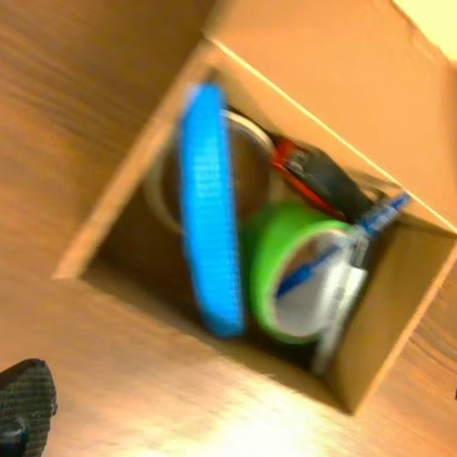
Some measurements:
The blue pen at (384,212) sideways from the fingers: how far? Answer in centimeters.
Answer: 7.5 to the right
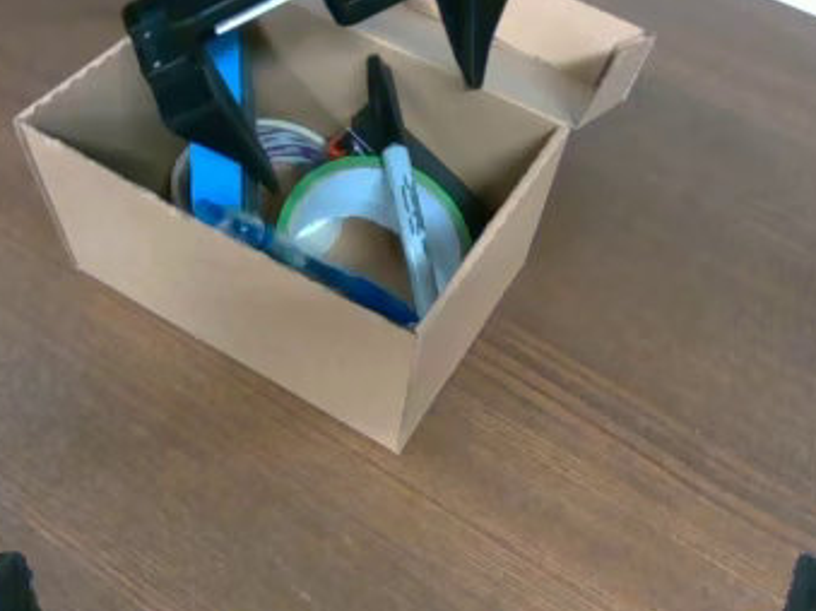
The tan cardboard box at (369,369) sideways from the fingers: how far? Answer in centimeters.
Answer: 2.1 to the left
